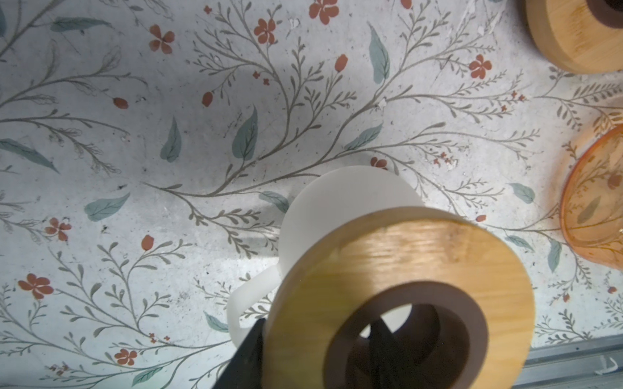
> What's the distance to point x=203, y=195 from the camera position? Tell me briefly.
It's roughly 0.165 m from the lens.
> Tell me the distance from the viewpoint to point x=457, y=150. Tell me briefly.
It's about 0.168 m away.
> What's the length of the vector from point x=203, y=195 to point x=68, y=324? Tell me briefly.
They're about 0.140 m apart.
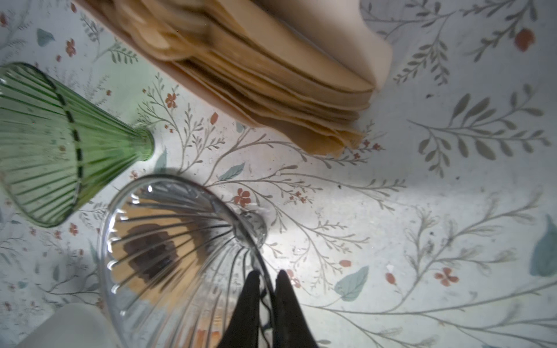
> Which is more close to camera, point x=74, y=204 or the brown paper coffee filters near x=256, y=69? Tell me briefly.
The nearer one is the brown paper coffee filters near x=256, y=69.
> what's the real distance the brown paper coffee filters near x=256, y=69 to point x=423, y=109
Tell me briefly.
I get 0.115 m.
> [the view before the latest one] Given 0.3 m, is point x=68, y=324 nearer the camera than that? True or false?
True.
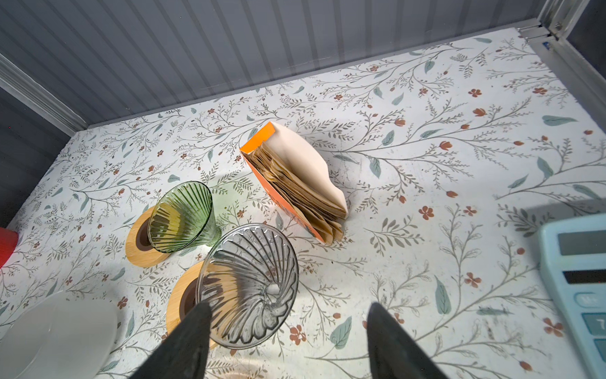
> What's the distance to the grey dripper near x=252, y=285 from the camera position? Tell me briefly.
0.286 m.
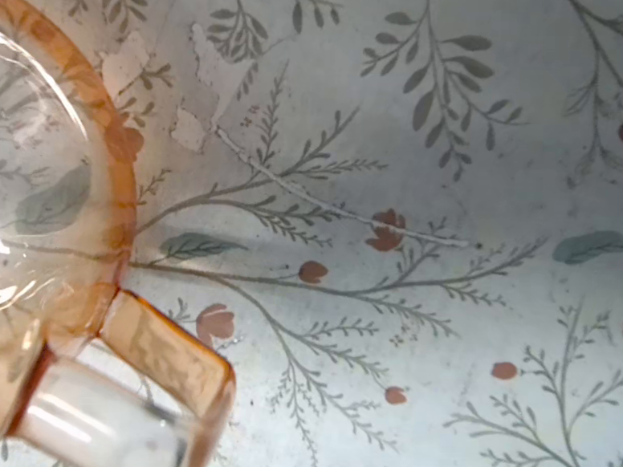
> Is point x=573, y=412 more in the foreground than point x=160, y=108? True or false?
False.
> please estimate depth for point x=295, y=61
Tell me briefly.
The depth is 0.148 m.
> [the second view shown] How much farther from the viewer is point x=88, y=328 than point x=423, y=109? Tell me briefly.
0.104 m behind.
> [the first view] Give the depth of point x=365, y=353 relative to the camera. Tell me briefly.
About 0.092 m from the camera.
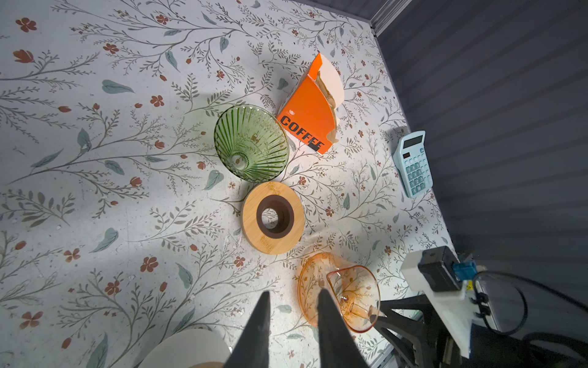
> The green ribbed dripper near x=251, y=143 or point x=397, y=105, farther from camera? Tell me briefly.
Point x=397, y=105.
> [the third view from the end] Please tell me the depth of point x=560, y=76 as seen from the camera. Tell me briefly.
Estimated at 0.364 m.
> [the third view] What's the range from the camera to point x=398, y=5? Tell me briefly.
Close to 0.432 m.
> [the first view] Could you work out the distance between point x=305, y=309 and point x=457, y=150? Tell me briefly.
Around 0.155 m.
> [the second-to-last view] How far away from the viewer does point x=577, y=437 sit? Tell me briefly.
Its depth is about 0.200 m.
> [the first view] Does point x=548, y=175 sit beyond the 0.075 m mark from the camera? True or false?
True.
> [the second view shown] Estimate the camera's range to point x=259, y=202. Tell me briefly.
It's 0.165 m away.
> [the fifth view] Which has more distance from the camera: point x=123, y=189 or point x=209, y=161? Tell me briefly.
Point x=209, y=161, it's more distant.
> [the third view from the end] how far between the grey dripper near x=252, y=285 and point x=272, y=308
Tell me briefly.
Around 0.037 m, point to point.
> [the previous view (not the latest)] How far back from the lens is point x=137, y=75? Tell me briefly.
I'd estimate 0.138 m.
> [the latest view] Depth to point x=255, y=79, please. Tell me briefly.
About 0.376 m.
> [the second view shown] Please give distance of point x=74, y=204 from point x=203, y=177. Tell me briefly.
Approximately 0.085 m.
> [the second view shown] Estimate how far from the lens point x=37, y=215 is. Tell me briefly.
Point x=37, y=215 sits about 0.134 m away.
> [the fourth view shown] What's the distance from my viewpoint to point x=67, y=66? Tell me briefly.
I'd estimate 0.132 m.
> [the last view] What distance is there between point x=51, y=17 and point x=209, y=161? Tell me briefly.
Around 0.238 m, point to point.
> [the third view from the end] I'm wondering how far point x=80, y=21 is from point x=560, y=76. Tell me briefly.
Just about 0.887 m.
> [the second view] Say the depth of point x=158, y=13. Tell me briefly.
Depth: 0.055 m.
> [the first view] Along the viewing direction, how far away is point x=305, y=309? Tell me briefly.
Roughly 0.071 m.
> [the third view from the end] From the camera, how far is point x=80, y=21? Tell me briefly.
0.462 m from the camera.
